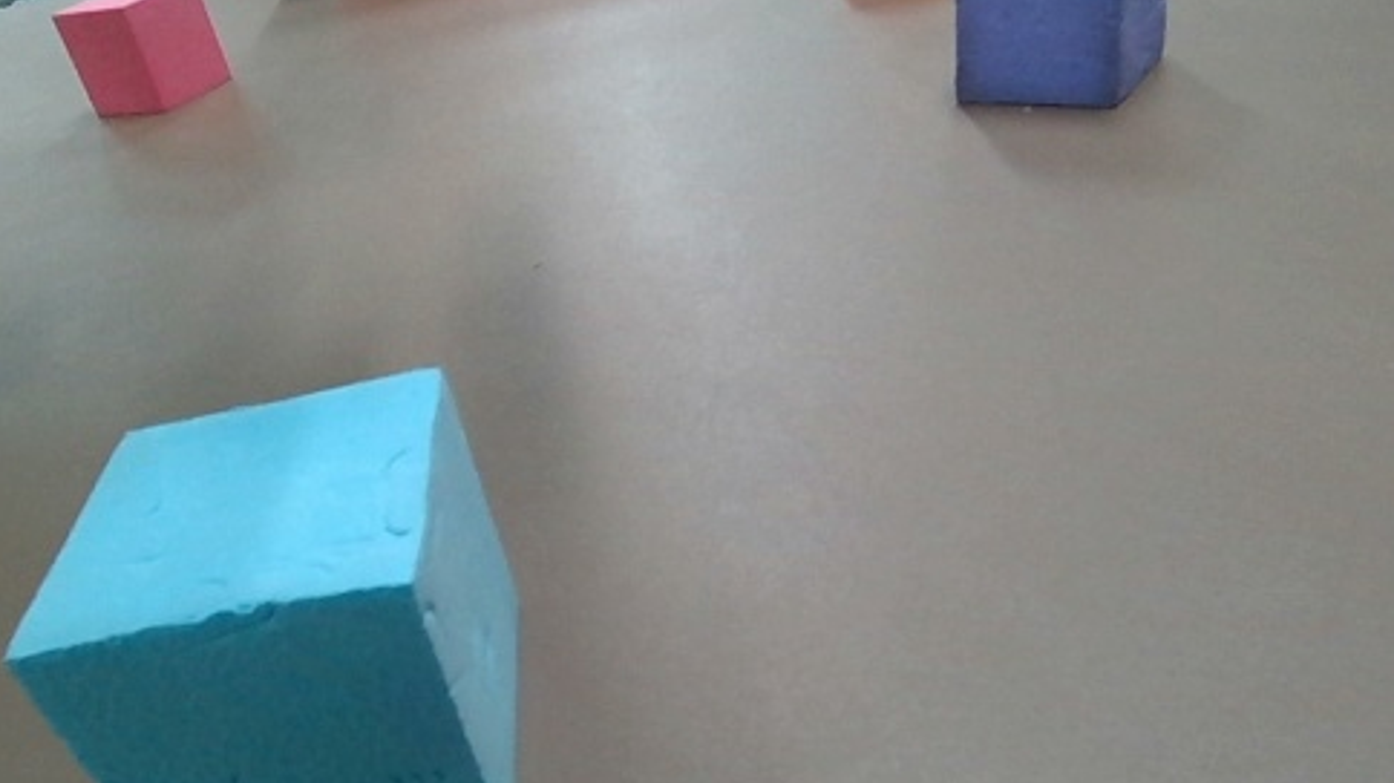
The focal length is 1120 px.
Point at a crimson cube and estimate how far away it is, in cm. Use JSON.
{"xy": [142, 41], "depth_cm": 64.3}
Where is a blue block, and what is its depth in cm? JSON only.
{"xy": [263, 637], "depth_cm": 15.8}
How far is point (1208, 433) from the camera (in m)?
0.243
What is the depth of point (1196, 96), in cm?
39.4
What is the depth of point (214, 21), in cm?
87.4
